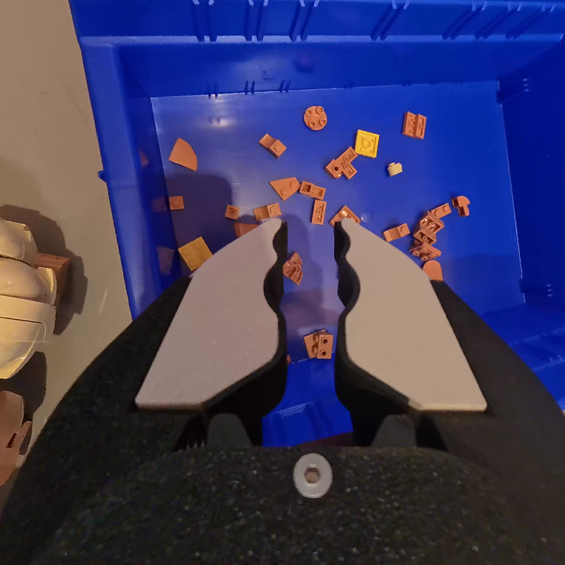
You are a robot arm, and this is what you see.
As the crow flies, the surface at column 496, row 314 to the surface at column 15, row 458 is 0.321 m.
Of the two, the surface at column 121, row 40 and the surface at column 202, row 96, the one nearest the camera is the surface at column 121, row 40.
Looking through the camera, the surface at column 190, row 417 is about 0.066 m away.
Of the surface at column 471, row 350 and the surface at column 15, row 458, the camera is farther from the surface at column 15, row 458.
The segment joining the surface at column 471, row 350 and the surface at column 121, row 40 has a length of 0.189 m.
